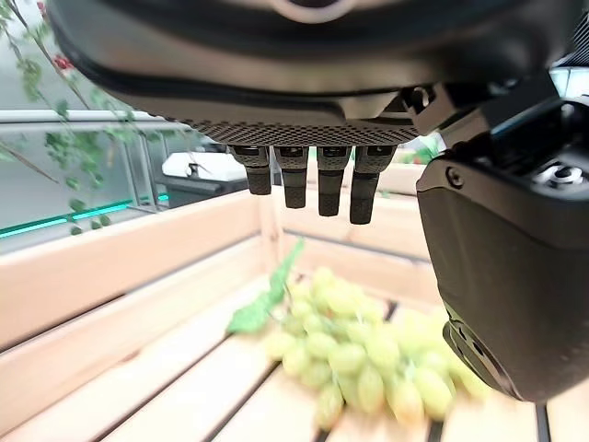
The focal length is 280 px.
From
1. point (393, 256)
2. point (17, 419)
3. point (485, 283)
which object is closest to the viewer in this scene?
point (485, 283)

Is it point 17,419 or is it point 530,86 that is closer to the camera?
point 530,86

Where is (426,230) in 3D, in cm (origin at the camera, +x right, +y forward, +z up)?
(3.3, 7.8, 0.0)

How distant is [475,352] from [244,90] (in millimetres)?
92

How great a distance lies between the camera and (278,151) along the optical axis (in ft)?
0.397

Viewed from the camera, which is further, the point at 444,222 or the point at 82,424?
the point at 82,424

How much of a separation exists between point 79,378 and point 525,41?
33.8 cm

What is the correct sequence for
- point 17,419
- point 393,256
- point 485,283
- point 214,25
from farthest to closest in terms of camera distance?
point 393,256 > point 17,419 > point 485,283 > point 214,25

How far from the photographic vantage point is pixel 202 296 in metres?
0.330

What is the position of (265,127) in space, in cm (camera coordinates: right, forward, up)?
(-1.2, 7.9, 2.9)

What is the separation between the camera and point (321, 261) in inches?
15.72

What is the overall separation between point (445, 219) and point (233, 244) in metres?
0.329

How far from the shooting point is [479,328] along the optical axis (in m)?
0.073

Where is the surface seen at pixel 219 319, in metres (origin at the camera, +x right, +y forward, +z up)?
(-0.100, 0.318, -0.102)

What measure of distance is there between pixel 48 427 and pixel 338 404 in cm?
22.1

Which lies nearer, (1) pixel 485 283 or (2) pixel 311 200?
(1) pixel 485 283

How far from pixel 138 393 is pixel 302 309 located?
0.154 m

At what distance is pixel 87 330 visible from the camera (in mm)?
241

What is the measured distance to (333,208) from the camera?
0.550ft

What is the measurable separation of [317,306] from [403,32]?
24.7 cm

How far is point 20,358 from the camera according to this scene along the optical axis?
0.205 m

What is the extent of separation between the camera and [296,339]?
256 mm

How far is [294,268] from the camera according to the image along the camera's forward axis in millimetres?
423
